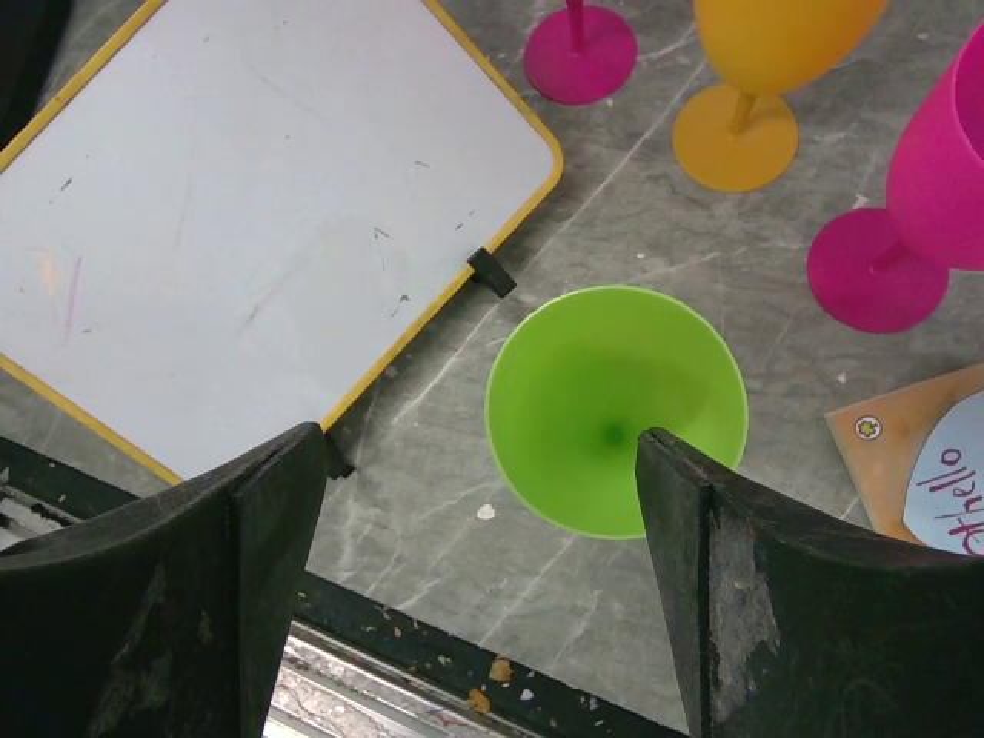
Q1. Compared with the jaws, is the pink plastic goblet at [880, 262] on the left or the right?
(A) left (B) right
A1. B

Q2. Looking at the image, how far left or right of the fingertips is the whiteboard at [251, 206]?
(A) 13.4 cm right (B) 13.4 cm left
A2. B

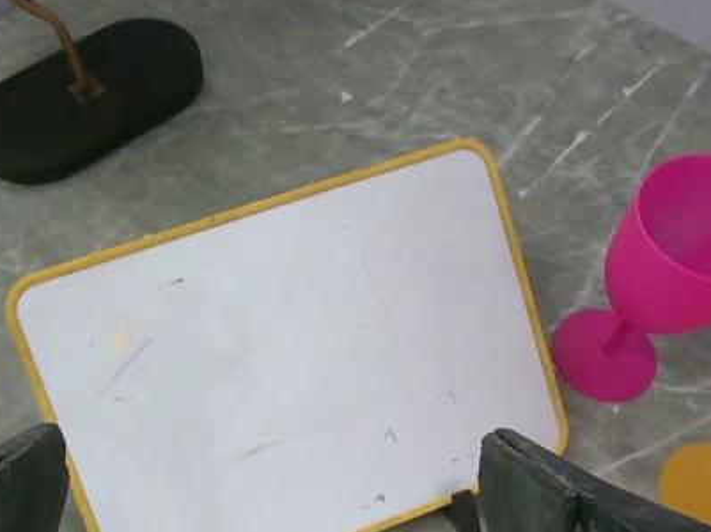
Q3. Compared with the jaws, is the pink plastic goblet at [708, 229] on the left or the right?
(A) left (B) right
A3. B

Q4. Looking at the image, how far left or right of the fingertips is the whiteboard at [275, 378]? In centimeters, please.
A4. 1.1 cm left.

